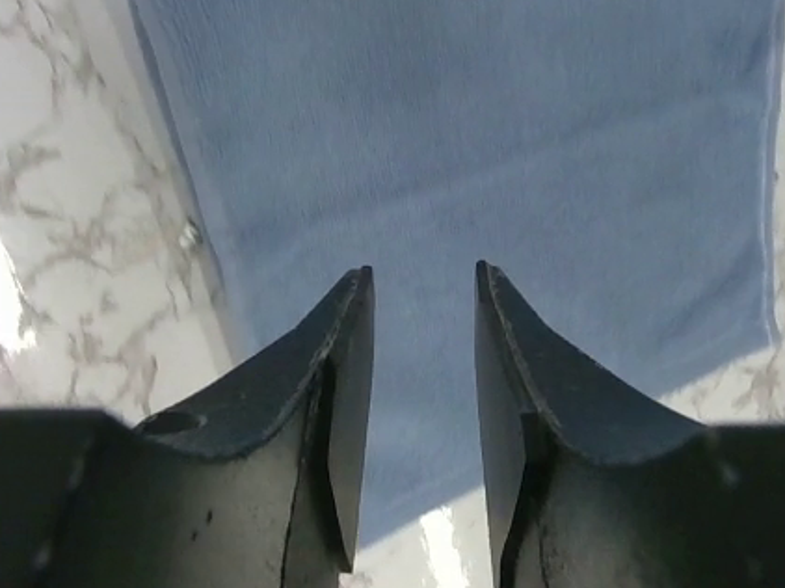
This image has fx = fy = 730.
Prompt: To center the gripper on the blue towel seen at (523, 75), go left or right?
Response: right

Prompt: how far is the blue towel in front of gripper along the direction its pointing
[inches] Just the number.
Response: 5.2

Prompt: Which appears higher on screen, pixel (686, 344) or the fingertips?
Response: the fingertips

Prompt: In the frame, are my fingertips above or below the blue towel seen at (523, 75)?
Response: below

